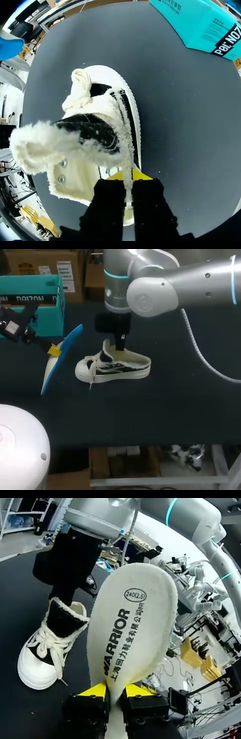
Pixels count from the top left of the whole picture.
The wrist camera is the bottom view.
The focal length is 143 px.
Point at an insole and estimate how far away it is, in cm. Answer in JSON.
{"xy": [132, 627], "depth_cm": 9.8}
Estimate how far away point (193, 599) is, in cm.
189.9
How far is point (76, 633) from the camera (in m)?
0.281
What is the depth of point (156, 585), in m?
0.094
